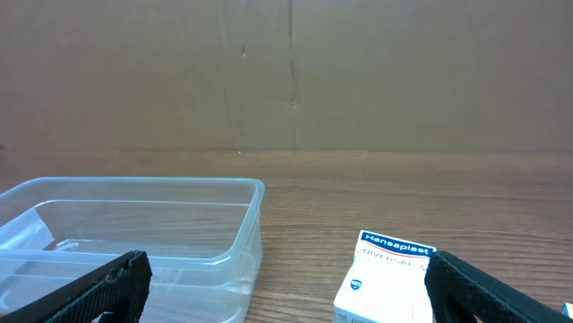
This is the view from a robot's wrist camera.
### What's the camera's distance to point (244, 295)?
Approx. 28.2 centimetres.

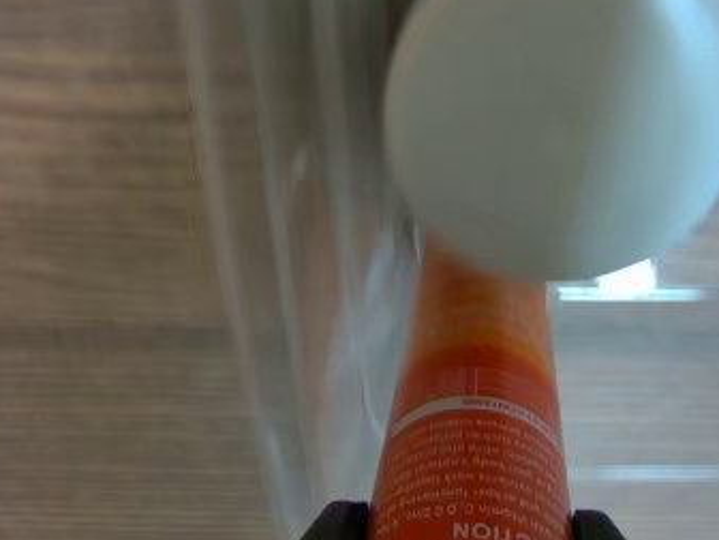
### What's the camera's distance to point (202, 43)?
Approx. 17.0 centimetres.

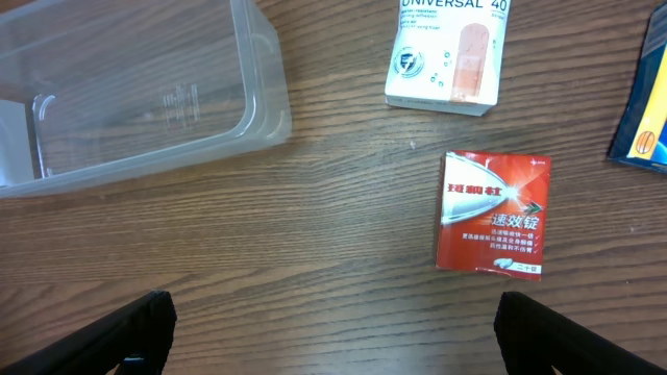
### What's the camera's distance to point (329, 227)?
Approx. 29.6 centimetres.

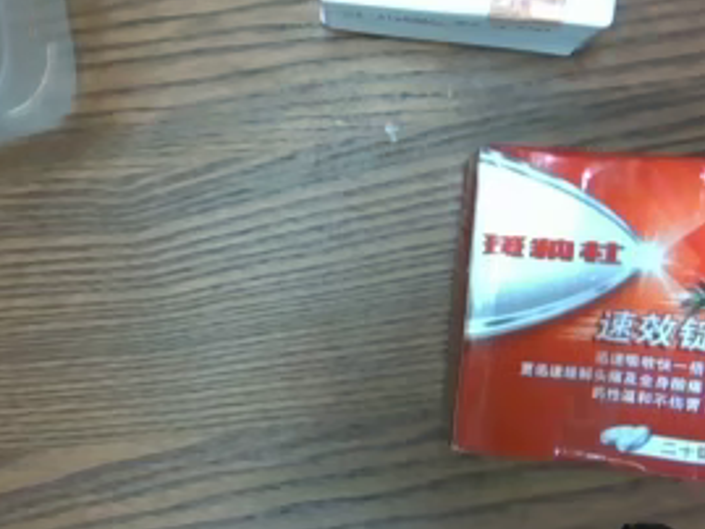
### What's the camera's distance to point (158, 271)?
Approx. 28.2 centimetres.

